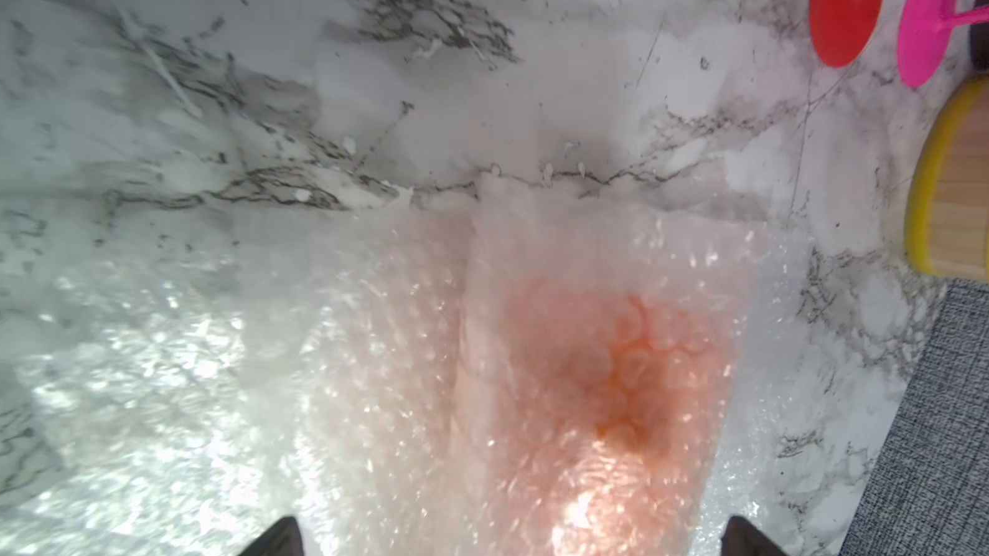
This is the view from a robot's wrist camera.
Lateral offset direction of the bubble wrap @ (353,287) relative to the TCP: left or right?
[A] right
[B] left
[B] left
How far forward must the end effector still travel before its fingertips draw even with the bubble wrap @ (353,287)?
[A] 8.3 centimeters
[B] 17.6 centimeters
[A] 8.3 centimeters
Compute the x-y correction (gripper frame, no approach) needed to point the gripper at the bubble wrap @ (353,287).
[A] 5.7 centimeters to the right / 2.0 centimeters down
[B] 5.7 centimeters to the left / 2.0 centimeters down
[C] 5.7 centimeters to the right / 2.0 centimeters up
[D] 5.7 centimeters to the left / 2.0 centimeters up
[D] 5.7 centimeters to the left / 2.0 centimeters up
